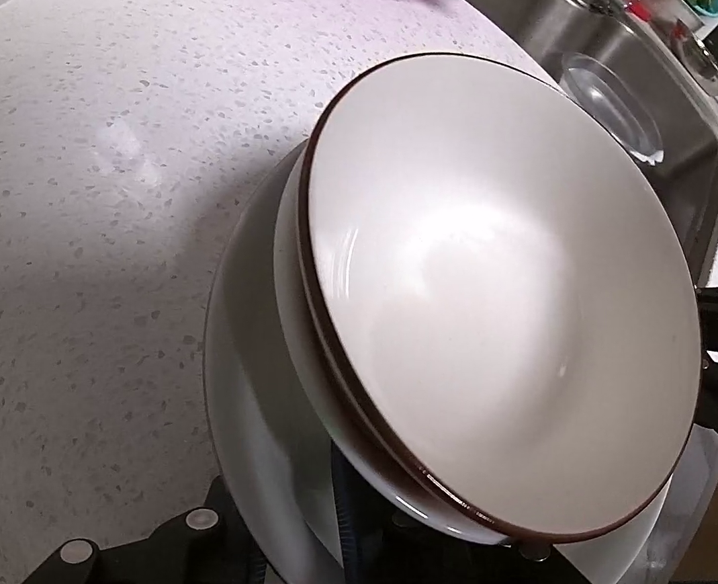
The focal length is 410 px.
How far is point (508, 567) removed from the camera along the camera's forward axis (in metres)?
0.06

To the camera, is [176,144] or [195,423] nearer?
[195,423]

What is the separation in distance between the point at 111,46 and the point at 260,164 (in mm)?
101

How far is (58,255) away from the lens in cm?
10.1

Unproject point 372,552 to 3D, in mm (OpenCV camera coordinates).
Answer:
(4, 46, 63)

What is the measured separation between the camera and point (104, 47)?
0.442ft

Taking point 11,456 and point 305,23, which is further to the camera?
point 305,23

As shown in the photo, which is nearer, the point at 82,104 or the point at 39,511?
the point at 39,511

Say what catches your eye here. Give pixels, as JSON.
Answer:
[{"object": "white plate", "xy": [248, 412]}, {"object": "steel sink", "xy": [652, 77]}]

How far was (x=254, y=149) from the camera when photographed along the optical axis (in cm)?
13.3

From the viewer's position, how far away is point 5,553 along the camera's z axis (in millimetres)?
65

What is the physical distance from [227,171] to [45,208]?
0.06 m

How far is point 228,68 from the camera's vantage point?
145 millimetres

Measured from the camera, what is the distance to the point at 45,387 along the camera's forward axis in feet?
0.29

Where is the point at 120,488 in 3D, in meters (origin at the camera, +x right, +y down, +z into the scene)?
(-0.061, 0.050, 0.085)

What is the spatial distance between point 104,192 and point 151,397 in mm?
69

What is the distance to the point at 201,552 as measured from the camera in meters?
0.06

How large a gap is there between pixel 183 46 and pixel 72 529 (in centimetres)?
18.5
